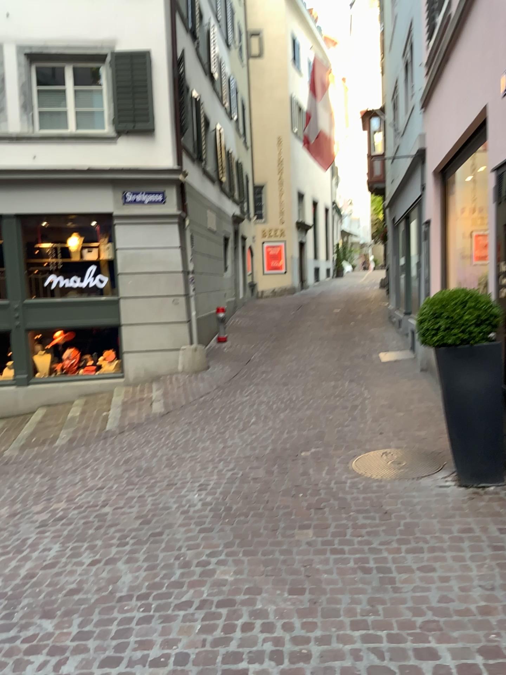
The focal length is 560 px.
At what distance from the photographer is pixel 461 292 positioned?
394 centimetres

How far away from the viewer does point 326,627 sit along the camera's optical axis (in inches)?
93.3

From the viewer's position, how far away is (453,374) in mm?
3785

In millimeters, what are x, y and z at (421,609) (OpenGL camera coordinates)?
(739, -1214, -2439)

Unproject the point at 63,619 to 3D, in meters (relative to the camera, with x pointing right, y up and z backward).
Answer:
(-0.89, -1.37, -2.65)

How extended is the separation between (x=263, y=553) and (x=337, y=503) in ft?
2.57

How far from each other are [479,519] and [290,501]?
1.20 metres

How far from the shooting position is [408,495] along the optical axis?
3.69 metres

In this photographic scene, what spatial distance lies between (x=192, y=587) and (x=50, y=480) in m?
2.64

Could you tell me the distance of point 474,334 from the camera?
368 cm

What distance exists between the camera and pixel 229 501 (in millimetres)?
3922

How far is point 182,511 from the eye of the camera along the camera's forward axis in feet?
12.6

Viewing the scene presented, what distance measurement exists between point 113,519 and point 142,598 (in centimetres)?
116

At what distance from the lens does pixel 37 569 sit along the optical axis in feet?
10.6

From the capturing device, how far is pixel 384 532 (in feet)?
10.5

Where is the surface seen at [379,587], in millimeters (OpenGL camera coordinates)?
(600, -1211, -2633)
